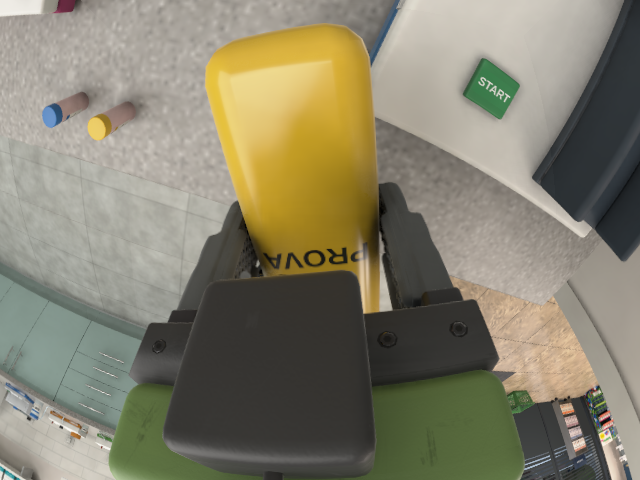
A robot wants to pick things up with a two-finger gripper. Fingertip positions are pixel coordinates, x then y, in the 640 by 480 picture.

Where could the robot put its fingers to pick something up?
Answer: [[458, 67], [518, 109]]

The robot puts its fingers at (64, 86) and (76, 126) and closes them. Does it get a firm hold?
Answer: Yes

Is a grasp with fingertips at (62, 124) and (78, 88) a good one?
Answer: Yes

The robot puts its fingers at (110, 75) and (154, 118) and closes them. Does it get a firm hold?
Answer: No

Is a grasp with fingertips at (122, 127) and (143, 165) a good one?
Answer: No

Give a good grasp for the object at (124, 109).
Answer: [[108, 96], [126, 137]]

